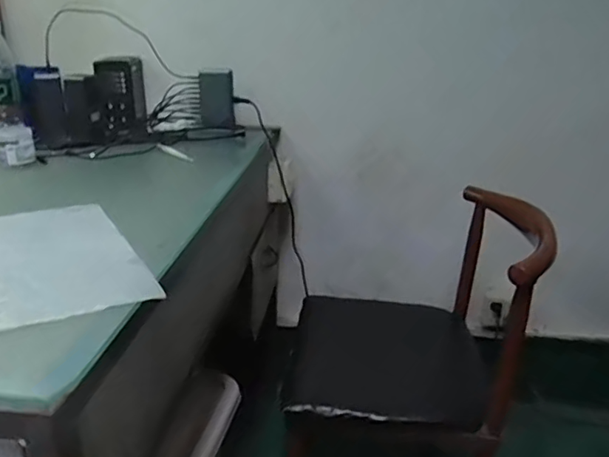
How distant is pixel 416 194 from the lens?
1177 mm

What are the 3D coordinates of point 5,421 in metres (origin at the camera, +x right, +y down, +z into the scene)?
(-0.199, 0.128, 0.370)

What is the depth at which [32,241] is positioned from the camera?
1.936ft

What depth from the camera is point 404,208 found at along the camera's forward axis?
3.992 feet

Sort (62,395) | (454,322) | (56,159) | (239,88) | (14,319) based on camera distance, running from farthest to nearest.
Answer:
(239,88), (454,322), (56,159), (14,319), (62,395)

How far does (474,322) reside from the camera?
4.360 feet

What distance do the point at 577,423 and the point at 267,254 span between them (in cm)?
83.5

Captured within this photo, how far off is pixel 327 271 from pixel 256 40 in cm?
58.4

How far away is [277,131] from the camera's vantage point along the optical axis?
1.190 metres

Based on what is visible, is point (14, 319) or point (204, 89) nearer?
point (14, 319)

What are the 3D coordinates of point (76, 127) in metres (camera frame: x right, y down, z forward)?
(-0.448, -0.198, 1.093)

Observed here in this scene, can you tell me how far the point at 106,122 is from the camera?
114.3cm

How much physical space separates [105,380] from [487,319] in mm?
1046

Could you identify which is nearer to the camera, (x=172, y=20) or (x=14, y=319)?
(x=14, y=319)

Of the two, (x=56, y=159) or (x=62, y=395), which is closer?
(x=62, y=395)

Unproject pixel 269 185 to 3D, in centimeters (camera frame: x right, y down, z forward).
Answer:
(-7.3, -9.0, 115.6)

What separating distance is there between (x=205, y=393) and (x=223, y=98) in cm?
58.7

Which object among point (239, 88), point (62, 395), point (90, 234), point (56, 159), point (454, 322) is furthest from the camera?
point (239, 88)

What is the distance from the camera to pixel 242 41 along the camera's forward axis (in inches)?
47.34

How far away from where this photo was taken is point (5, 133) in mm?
891

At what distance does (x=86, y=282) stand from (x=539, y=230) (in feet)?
2.571

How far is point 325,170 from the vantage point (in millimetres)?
1248

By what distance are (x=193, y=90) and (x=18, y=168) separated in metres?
0.390
